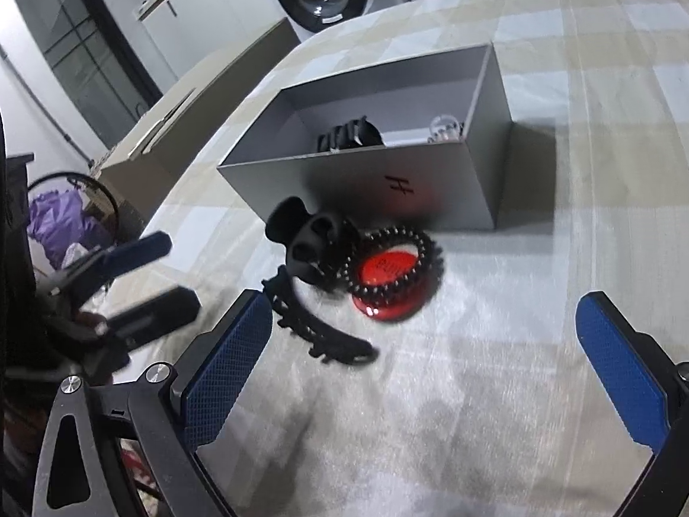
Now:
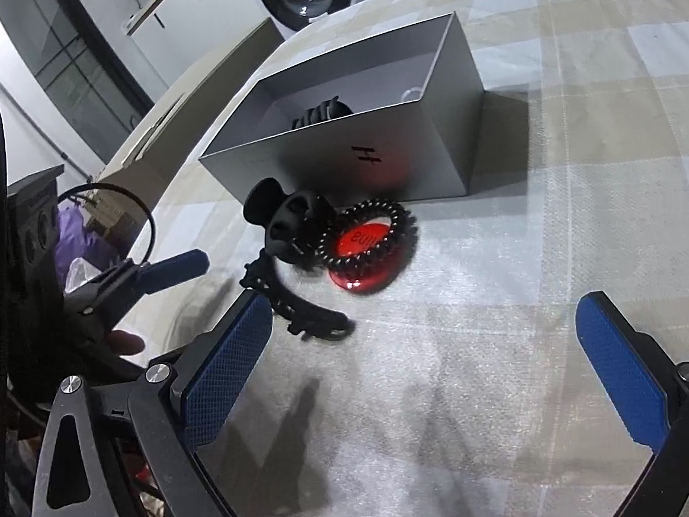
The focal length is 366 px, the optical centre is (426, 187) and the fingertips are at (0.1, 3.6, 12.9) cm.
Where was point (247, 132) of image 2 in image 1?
[267, 142]
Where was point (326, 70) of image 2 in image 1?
[354, 86]
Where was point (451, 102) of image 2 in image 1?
[483, 136]
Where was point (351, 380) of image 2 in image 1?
[371, 406]
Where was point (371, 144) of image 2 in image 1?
[406, 176]
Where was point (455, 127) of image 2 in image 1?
[486, 161]
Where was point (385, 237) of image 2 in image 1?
[413, 268]
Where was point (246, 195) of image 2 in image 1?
[269, 212]
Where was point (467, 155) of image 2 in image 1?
[496, 189]
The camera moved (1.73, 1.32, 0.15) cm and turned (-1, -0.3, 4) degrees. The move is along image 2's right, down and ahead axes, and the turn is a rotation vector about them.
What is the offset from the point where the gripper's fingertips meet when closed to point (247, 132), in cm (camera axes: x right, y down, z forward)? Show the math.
Same point in image 1: (267, 142)
Lens distortion: too large to triangulate
Depth ≈ 27.1 cm
Right of the camera ≈ -14.6 cm
Down from the camera ≈ -4.5 cm
From the fingertips = (right, down, depth) − fingertips = (-14.6, -4.5, 27.1) − (0.1, 3.6, 12.9) = (-14.7, -8.1, 14.2) cm
Would closing now pinch that exact spot? no
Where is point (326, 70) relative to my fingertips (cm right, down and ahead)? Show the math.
Same point in image 1: (354, 86)
Lens distortion: too large to triangulate
Depth ≈ 26.6 cm
Right of the camera ≈ -7.7 cm
Down from the camera ≈ -9.1 cm
From the fingertips = (right, down, depth) − fingertips = (-7.7, -9.1, 26.6) − (0.1, 3.6, 12.9) = (-7.8, -12.7, 13.7) cm
Would closing now pinch that exact spot? no
